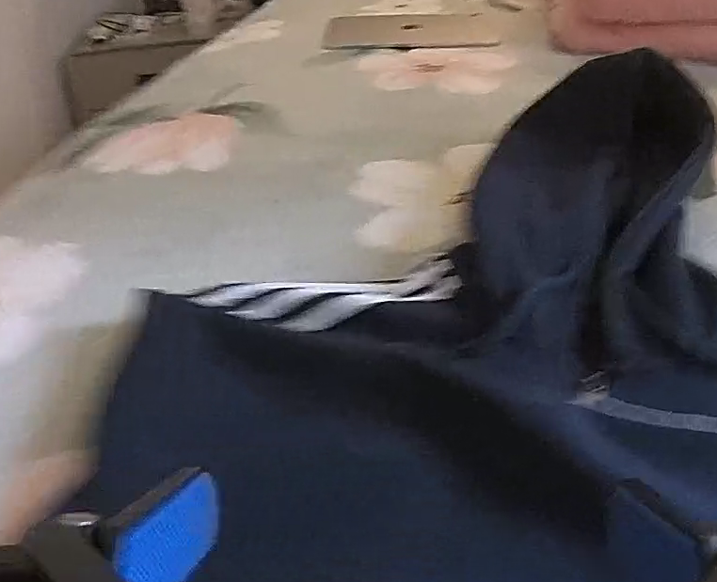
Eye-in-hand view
Compare the depth of the white cup at pixel 196,6 and the bed at pixel 21,299. Which is farther?
=> the white cup
What depth does the camera see the point at 136,218 at? Measure in cm.
=> 56.6 centimetres
Could you estimate how far the point at 36,330 is from the camera? Measure in cm.
=> 44.7 centimetres
At what distance from the camera does the point at 151,186 appear? Measure in cm.
=> 61.3 centimetres
Ranking the point at 443,188 and the point at 548,39 by distance from the camera, which comes out farther?
=> the point at 548,39
Find the depth of the point at 255,68. Measure in cm.
=> 88.6 centimetres
How far from the camera would you say the point at 274,434 is? Measure in cm.
=> 33.6 centimetres
